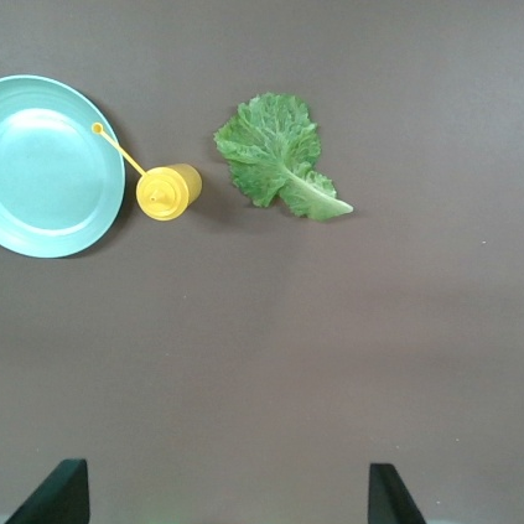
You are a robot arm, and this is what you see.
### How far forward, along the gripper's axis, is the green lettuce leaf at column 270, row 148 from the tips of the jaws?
Close to 0.400 metres.

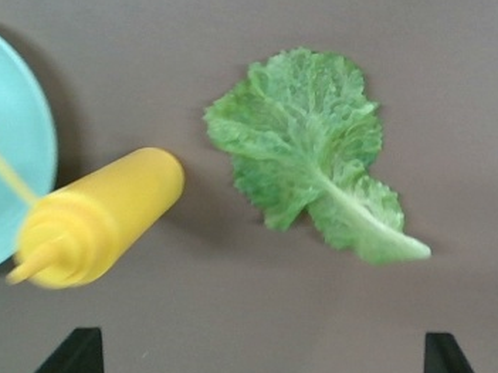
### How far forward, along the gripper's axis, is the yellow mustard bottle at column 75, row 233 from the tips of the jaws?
Close to 0.091 metres.

